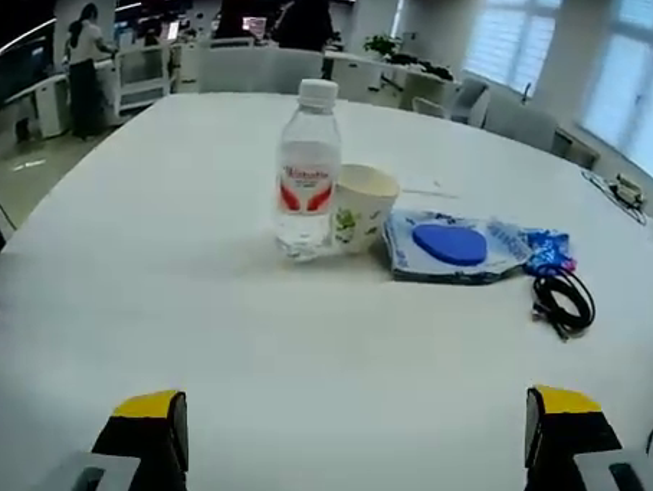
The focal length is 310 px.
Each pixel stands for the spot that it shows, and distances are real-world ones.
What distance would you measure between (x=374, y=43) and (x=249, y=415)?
388.0 centimetres

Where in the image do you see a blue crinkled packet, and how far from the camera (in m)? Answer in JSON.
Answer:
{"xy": [545, 252], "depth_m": 0.374}

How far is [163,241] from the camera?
31.7cm

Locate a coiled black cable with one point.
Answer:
(564, 303)

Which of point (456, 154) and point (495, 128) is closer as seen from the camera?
point (456, 154)

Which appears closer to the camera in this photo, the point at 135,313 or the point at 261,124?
the point at 135,313

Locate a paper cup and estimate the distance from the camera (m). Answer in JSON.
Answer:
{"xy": [364, 206], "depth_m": 0.290}

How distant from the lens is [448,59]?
12.760 feet

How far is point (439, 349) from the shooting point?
0.252 metres

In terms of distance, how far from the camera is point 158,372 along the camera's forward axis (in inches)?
7.93

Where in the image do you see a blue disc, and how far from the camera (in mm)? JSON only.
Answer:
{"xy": [452, 244], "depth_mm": 359}

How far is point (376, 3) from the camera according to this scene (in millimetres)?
4314

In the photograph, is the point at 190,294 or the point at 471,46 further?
the point at 471,46

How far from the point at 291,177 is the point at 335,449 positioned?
0.707 feet

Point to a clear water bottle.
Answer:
(309, 174)

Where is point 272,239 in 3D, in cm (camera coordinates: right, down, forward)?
(-6.1, -0.7, 34.3)

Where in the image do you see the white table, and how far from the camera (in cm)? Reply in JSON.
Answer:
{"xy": [320, 350], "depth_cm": 24.1}

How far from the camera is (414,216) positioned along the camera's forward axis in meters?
0.396

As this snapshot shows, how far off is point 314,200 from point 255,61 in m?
0.933

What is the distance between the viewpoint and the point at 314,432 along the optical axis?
18.5 centimetres

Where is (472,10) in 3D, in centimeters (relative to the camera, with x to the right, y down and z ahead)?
(205.3, -359.1, 315.8)

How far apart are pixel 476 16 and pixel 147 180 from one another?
4859 millimetres

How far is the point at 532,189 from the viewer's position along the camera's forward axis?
62.5cm
